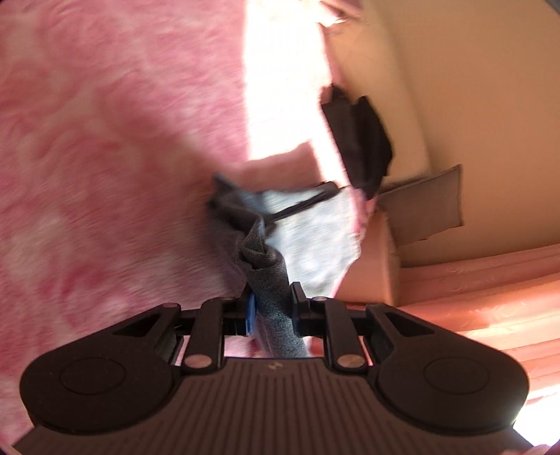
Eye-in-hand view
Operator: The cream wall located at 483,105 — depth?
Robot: 811 mm or so.
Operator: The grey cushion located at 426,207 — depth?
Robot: 991 mm or so.
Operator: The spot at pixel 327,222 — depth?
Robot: 428 mm or so.
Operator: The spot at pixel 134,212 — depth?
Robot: 208 mm or so.
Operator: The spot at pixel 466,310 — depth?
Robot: 827 mm or so.
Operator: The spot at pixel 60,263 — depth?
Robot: 145 mm or so.
